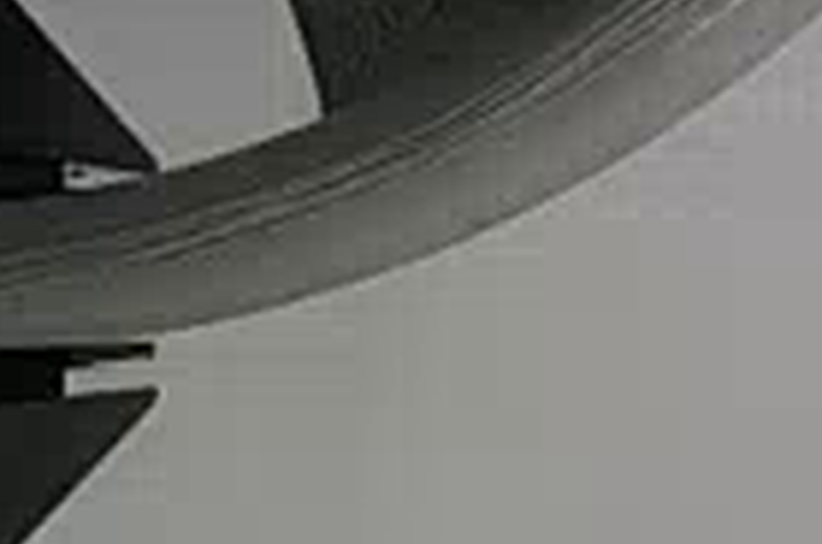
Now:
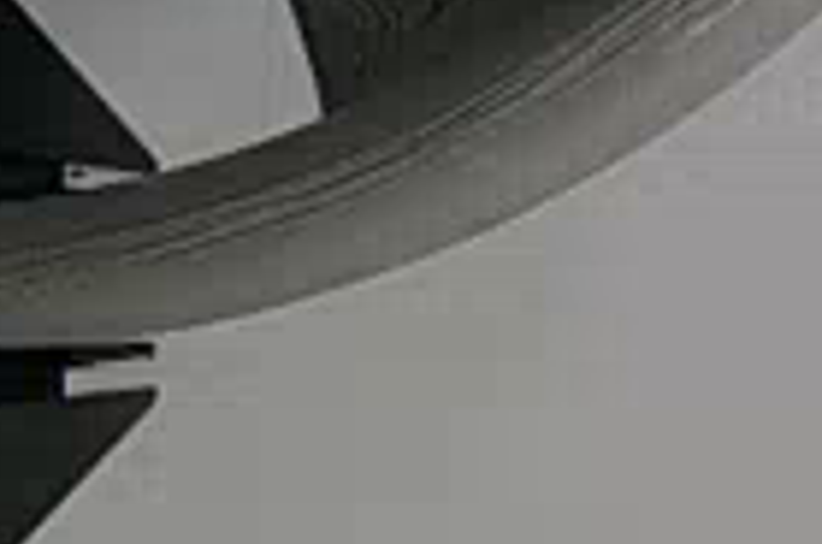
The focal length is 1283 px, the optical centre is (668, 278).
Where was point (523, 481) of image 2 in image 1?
out of view
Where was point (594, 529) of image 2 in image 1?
out of view
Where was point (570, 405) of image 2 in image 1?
out of view
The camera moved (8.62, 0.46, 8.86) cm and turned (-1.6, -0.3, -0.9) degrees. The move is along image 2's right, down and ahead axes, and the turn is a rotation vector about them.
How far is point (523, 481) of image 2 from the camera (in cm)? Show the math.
Match in image 1: out of view, so can't triangulate
Depth ≈ 26.9 cm
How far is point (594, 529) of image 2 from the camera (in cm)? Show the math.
Match in image 1: out of view, so can't triangulate
Depth ≈ 26.9 cm
